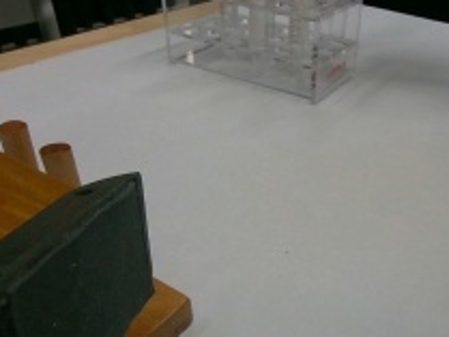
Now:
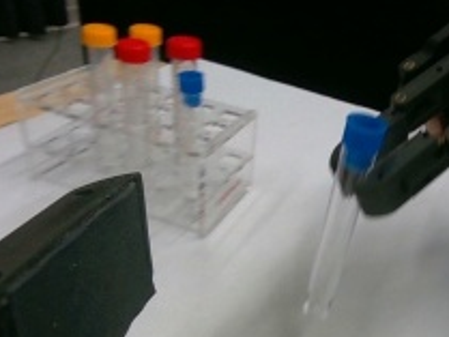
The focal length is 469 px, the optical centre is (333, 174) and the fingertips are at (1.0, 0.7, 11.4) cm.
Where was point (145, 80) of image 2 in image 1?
out of view
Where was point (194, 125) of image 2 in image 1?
out of view
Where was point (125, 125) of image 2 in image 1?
[249, 0]
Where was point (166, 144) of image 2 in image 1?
[285, 15]
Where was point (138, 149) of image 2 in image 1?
[260, 23]
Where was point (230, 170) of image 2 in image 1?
[339, 48]
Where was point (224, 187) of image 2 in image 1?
[333, 64]
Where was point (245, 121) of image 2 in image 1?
[352, 2]
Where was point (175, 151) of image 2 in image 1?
[293, 19]
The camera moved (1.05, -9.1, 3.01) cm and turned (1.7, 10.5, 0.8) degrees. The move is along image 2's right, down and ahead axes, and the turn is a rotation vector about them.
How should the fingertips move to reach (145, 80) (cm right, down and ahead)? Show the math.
Same point in image 1: out of view, so can't triangulate
Estimated depth ≈ 31.0 cm
Right of the camera = (x − centre x) × depth / focal length = (145 − 333) × 31.0 / 469 = -12.4 cm
Down from the camera = (y − centre y) × depth / focal length = (80 − 174) × 31.0 / 469 = -6.2 cm
From the fingertips = (right, down, depth) − fingertips = (-12.4, -6.2, 31.0) − (1.0, 0.7, 11.4) = (-13.4, -6.9, 19.6) cm
Between the fingers? no
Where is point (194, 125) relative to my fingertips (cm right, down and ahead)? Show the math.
Same point in image 1: out of view, so can't triangulate
Estimated depth ≈ 31.6 cm
Right of the camera = (x − centre x) × depth / focal length = (194 − 333) × 31.6 / 469 = -9.4 cm
Down from the camera = (y − centre y) × depth / focal length = (125 − 174) × 31.6 / 469 = -3.3 cm
From the fingertips = (right, down, depth) − fingertips = (-9.4, -3.3, 31.6) − (1.0, 0.7, 11.4) = (-10.4, -4.0, 20.2) cm
Between the fingers? no
